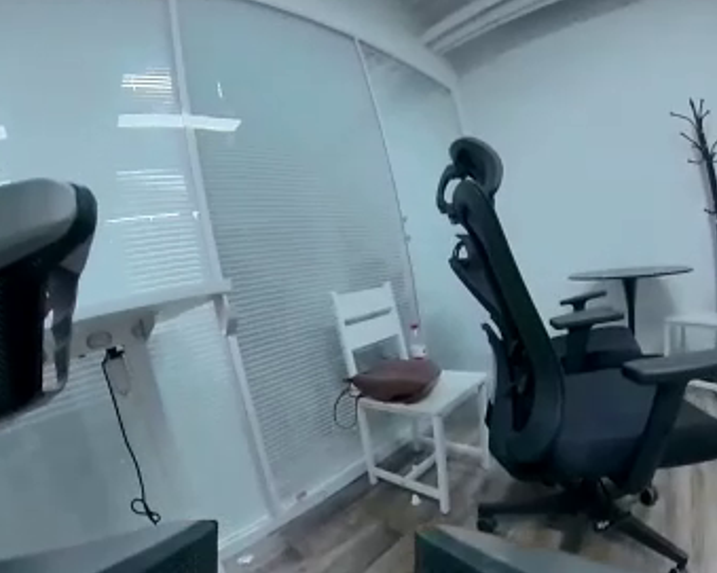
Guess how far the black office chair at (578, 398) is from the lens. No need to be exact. approximately 77 centimeters
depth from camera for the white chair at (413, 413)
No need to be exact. approximately 102 centimeters
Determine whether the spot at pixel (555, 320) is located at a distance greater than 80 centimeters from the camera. yes
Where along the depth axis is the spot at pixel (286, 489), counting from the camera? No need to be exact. approximately 107 centimeters
